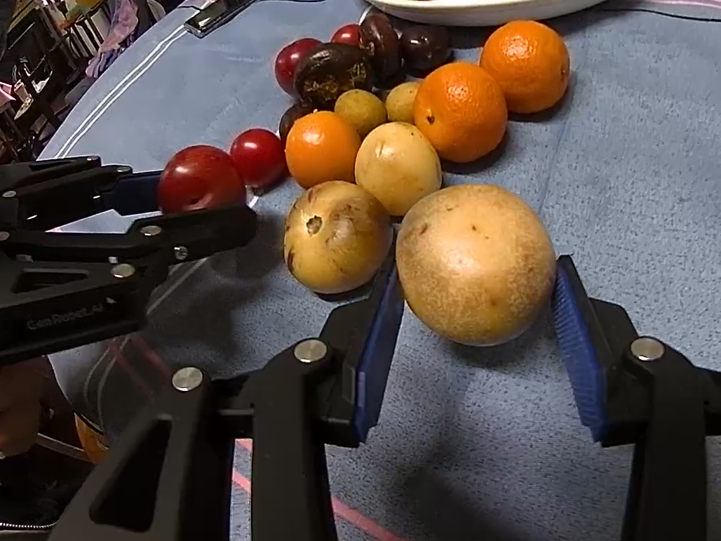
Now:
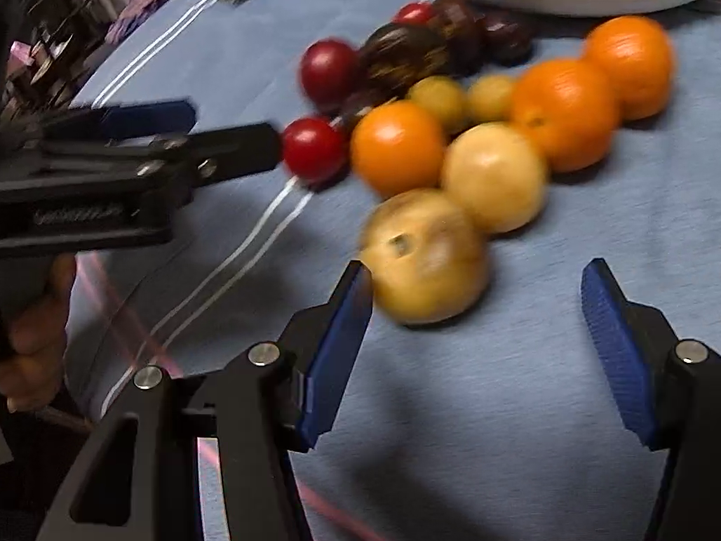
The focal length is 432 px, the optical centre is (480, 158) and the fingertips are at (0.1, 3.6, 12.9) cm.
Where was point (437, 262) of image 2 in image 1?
[339, 236]
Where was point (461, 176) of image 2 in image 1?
[363, 167]
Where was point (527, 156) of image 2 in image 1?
[418, 148]
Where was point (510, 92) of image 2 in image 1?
[415, 96]
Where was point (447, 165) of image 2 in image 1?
[356, 159]
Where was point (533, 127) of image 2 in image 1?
[428, 124]
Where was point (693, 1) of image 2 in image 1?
[604, 0]
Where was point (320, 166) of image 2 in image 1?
[264, 170]
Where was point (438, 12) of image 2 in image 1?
[363, 32]
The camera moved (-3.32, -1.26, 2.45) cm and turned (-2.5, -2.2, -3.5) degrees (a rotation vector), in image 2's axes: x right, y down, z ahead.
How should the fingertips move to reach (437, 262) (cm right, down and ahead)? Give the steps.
Match in image 1: (339, 236)
Lens distortion: too large to triangulate
Depth by eye ≈ 12.5 cm
Right of the camera = (x - centre x) * depth / focal length = (437 - 480) * 12.5 / 432 = -1.2 cm
Down from the camera = (y - centre y) * depth / focal length = (262 - 158) * 12.5 / 432 = 3.0 cm
Offset = (right, down, depth) - fingertips = (-1.2, 3.0, 12.5) - (0.1, 3.6, 12.9) = (-1.3, -0.6, -0.4) cm
Would the fingertips close on that exact spot? yes
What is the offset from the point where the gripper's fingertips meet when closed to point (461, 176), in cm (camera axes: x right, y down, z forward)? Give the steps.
Match in image 1: (363, 167)
Lens distortion: small
With the camera's turn undone = (363, 167) rotated by (2.5, 2.2, 3.5) degrees = (381, 142)
Parallax in x = 381 - 461 = -80 px
Pixels from centre = 381 - 480 = -99 px
Depth = (focal length * move right - pixels from centre * move ahead) / parallax = (432 * (-3.32) - (-99) * 2.45) / (-80) = (-1434.24 - (-242.55)) / (-80) = -1191.69 / (-80) = 14.9 cm
Right of the camera = (x - centre x) * depth / focal length = (461 - 480) * 14.9 / 432 = -0.7 cm
Down from the camera = (y - centre y) * depth / focal length = (176 - 158) * 14.9 / 432 = 0.6 cm
Offset = (right, down, depth) - fingertips = (-0.7, 0.6, 14.9) - (0.1, 3.6, 12.9) = (-0.8, -3.0, 2.0) cm
Would the fingertips close on that exact spot? no
